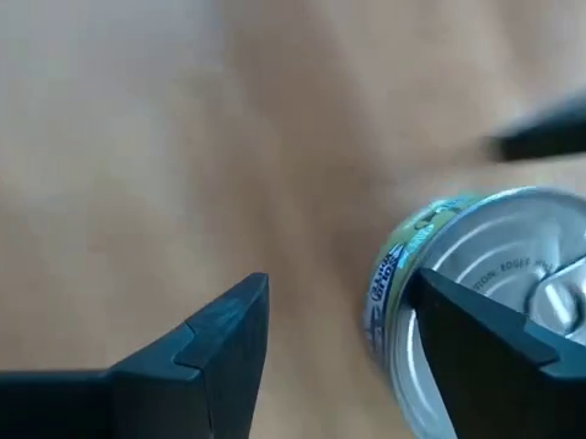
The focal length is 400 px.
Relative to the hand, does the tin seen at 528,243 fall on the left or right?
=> Right.
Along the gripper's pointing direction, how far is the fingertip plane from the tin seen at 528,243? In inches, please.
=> 0.3 in.
